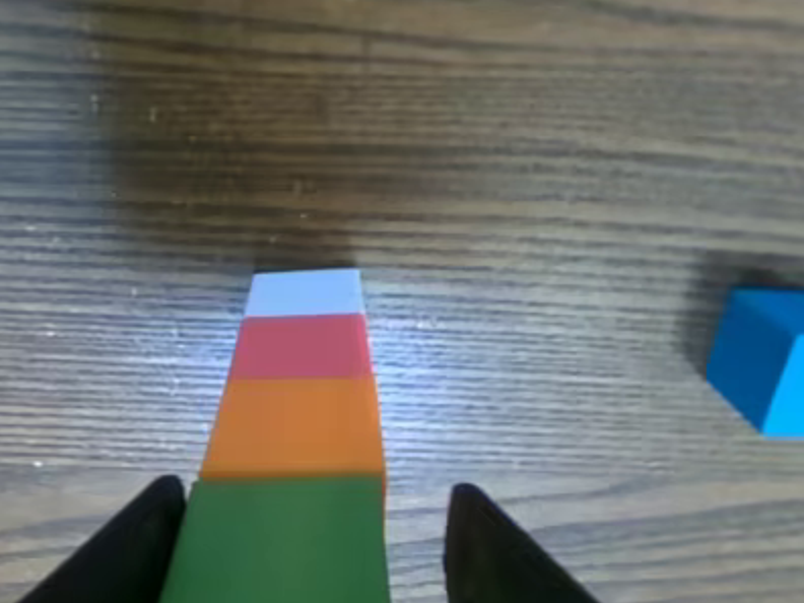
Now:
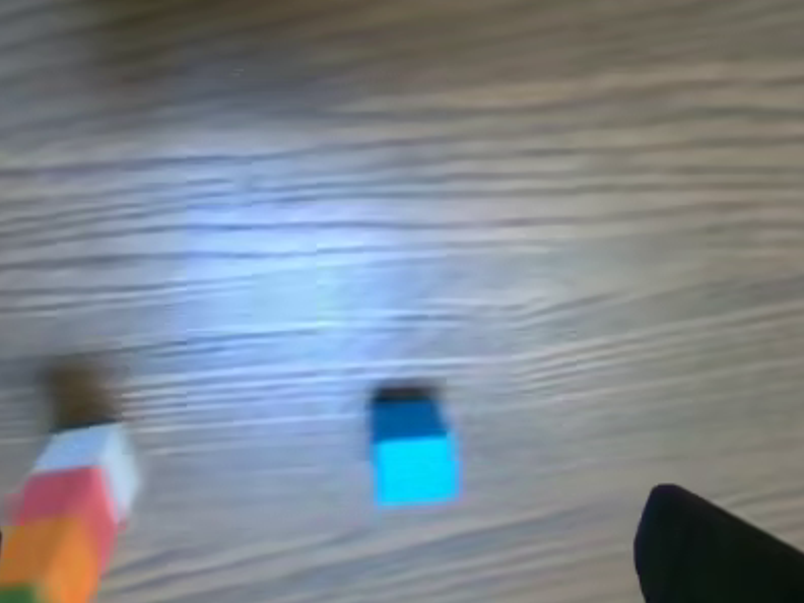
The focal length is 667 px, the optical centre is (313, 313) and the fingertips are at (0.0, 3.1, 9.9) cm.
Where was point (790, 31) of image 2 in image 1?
out of view
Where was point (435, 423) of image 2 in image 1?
out of view
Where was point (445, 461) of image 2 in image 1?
out of view
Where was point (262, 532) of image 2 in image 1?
[538, 467]
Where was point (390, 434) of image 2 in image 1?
[802, 325]
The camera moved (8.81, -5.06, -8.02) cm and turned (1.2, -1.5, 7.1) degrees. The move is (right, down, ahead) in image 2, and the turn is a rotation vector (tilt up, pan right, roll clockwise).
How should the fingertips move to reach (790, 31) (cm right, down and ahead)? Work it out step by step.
In image 1: out of view, so can't triangulate
Depth ≈ 20.0 cm
Right of the camera ≈ 14.5 cm
Down from the camera ≈ -8.6 cm
Offset = (right, down, depth) - fingertips = (14.5, -8.6, 20.0) - (0.0, 3.1, 9.9) = (14.5, -11.7, 10.1) cm
Between the fingers? no
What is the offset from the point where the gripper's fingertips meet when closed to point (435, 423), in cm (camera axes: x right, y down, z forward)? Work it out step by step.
In image 1: out of view, so can't triangulate
Depth ≈ 22.8 cm
Right of the camera = (x - centre x) × depth / focal length = (435 - 313) × 22.8 / 667 = 4.2 cm
Down from the camera = (y - centre y) × depth / focal length = (423 - 313) × 22.8 / 667 = 3.8 cm
Offset = (right, down, depth) - fingertips = (4.2, 3.8, 22.8) - (0.0, 3.1, 9.9) = (4.2, 0.7, 12.9) cm
Between the fingers? no
